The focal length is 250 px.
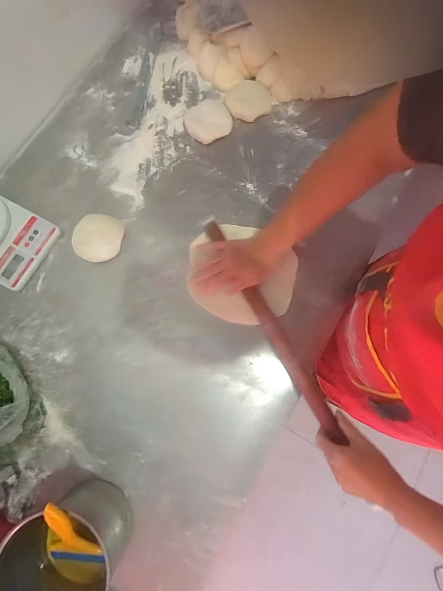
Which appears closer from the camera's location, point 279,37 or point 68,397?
point 68,397

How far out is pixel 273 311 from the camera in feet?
1.58

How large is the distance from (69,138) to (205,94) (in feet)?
1.08

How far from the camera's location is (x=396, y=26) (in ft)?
1.74

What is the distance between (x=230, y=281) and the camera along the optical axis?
1.493ft

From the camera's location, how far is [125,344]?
19.08 inches

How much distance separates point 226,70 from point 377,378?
2.384ft

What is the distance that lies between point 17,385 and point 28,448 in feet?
0.37

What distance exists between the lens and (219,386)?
46.4 centimetres

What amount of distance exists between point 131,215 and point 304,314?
0.41 meters

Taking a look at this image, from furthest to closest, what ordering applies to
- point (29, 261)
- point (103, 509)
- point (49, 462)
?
point (29, 261) → point (49, 462) → point (103, 509)

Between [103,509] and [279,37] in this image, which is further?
[279,37]

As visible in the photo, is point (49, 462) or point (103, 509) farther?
point (49, 462)

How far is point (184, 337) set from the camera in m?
0.48

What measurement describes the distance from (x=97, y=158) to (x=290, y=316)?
1.765 feet

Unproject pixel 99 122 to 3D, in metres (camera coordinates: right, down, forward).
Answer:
(-0.281, -0.398, 0.584)

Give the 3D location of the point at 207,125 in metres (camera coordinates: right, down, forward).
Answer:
(-0.031, -0.376, 0.561)

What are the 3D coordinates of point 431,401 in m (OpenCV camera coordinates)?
(0.195, 0.099, 0.236)

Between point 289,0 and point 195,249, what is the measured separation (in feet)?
1.58

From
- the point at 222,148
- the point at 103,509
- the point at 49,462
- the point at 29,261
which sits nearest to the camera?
the point at 103,509

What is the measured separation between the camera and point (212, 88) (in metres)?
0.60

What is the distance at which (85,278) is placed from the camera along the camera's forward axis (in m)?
0.51

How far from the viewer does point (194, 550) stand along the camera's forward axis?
0.41 meters
